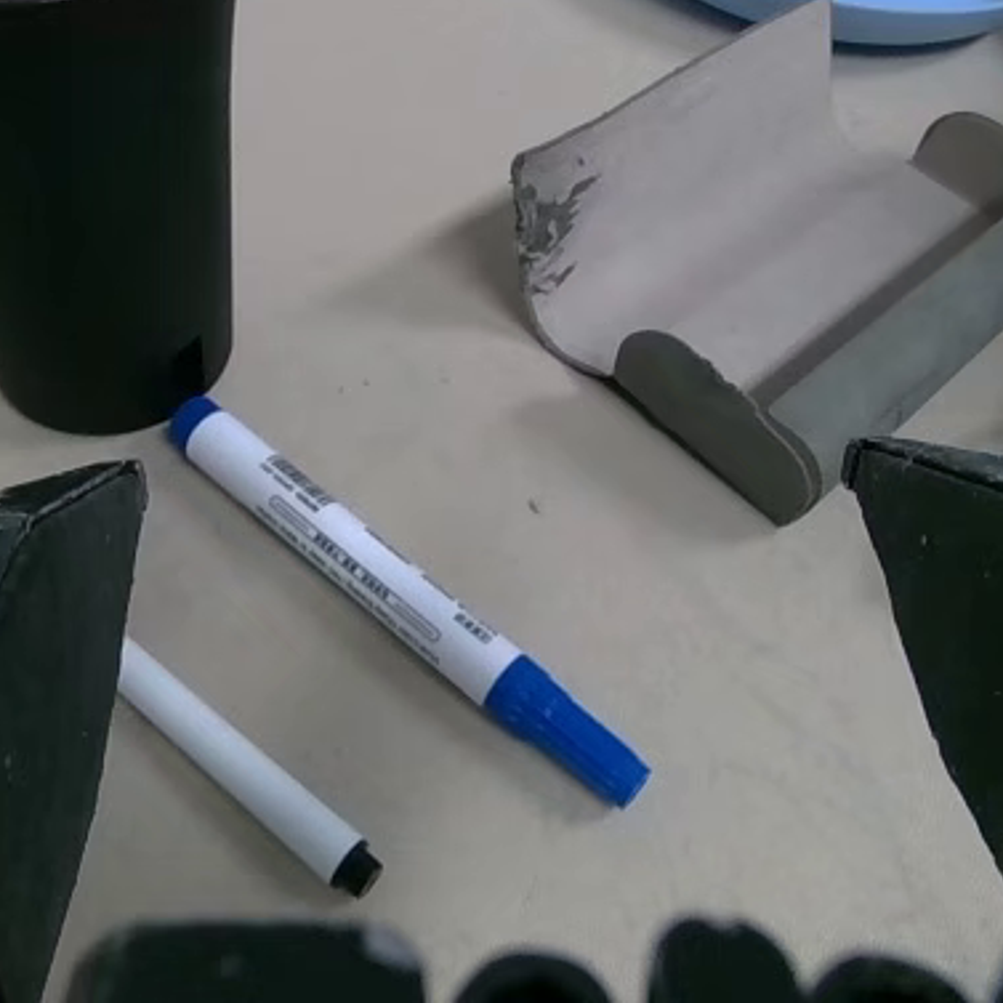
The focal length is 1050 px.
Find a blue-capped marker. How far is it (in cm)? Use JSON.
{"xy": [323, 530], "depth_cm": 21.1}
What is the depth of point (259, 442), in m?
0.227
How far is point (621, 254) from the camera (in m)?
0.278
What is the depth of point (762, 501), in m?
0.233
